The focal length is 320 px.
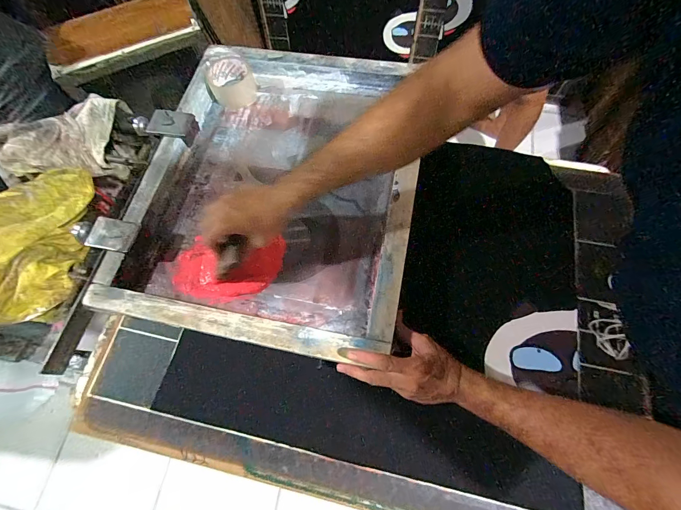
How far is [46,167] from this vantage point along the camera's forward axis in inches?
22.72

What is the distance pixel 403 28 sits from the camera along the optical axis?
1425mm

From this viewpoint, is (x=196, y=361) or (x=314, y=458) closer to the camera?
(x=314, y=458)

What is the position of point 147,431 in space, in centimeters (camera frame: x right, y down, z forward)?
(-27.5, 25.1, 45.6)

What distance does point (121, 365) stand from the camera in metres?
0.484

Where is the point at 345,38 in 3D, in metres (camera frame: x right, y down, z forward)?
(0.031, -1.245, 1.832)

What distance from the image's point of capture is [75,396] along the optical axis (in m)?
0.485

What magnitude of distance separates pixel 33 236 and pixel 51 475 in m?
1.160

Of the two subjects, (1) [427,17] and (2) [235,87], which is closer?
(2) [235,87]

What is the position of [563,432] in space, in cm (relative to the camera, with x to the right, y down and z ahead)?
(22.0, 17.6, 31.5)

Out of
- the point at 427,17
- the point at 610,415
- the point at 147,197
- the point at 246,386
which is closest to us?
the point at 610,415

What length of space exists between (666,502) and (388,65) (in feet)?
2.275

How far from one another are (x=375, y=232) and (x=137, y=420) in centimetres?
45.2

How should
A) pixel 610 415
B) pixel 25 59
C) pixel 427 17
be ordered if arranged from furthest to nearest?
1. pixel 427 17
2. pixel 25 59
3. pixel 610 415

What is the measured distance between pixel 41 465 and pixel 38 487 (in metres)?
0.070

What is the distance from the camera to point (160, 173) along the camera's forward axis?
57.0cm

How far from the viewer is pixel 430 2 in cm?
132.0

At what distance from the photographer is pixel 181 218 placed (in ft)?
1.864

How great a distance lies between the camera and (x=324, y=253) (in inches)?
20.62

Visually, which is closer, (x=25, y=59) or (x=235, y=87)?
(x=235, y=87)

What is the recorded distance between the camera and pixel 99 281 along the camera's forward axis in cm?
49.4

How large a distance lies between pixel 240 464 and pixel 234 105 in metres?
0.636

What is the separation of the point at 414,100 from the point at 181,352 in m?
0.482
